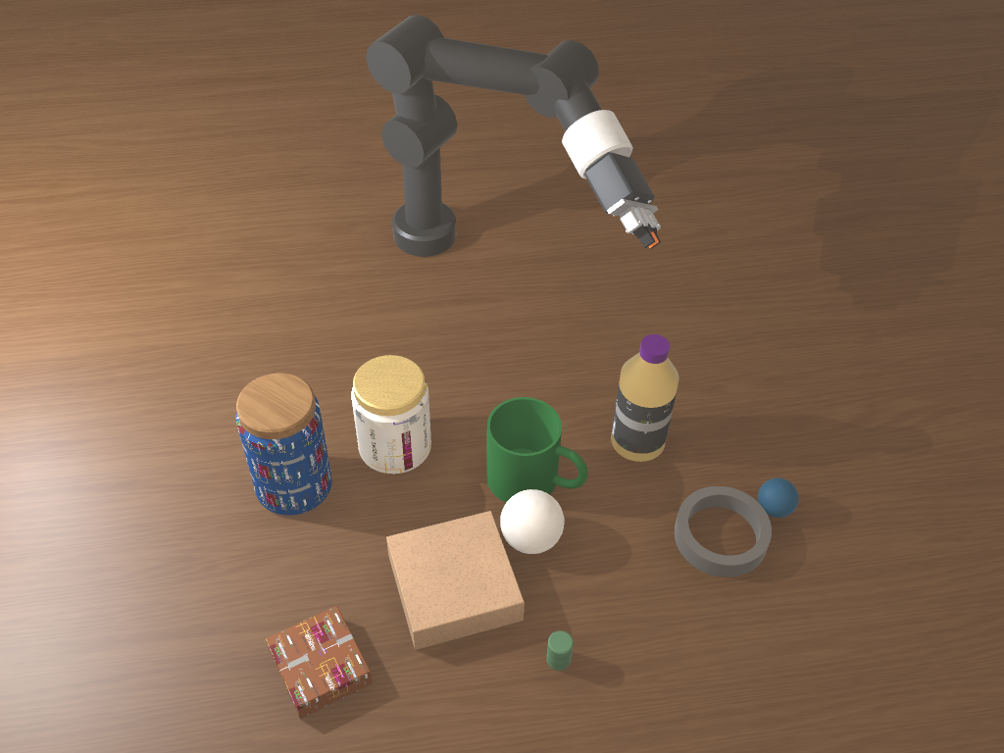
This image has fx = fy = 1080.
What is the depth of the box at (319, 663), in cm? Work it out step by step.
True span ≈ 8.4 cm
Edge pixels: (300, 623), (337, 700)
Span in pixels = √((337 − 300)² + (700 − 623)²) = 85 px
Distance from the camera = focal length × true span ÷ span in pixels = 1080 × 8.4 ÷ 85 = 106.7 cm
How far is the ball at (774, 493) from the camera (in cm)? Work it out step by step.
True span ≈ 4.2 cm
Edge pixels: (764, 483), (792, 512)
Span in pixels = √((792 − 764)² + (512 − 483)²) = 40 px
Distance from the camera = focal length × true span ÷ span in pixels = 1080 × 4.2 ÷ 40 = 113.4 cm
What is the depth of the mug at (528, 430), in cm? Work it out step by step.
True span ≈ 10.1 cm
Edge pixels: (523, 397), (539, 490)
Span in pixels = √((539 − 523)² + (490 − 397)²) = 94 px
Distance from the camera = focal length × true span ÷ span in pixels = 1080 × 10.1 ÷ 94 = 116.0 cm
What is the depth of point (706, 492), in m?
1.162
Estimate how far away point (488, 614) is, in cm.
105.1
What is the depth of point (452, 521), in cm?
111.6
